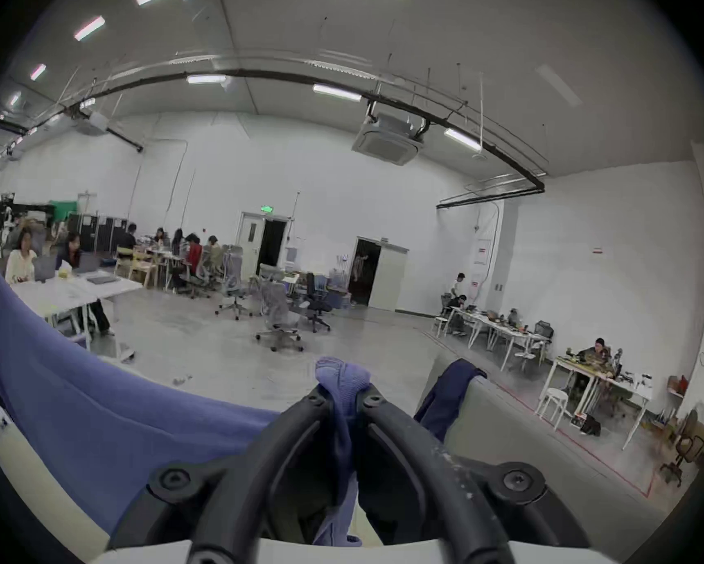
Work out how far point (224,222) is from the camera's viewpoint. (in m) 6.09 metres
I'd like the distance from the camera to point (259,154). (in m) 6.02 metres
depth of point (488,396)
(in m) 0.72 metres
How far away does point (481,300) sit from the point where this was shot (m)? 6.76 metres
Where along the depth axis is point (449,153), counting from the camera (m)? 6.06 metres
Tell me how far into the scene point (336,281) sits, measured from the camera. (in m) 6.65 metres
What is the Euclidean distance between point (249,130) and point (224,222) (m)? 3.03 metres
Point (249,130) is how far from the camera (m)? 5.82 metres
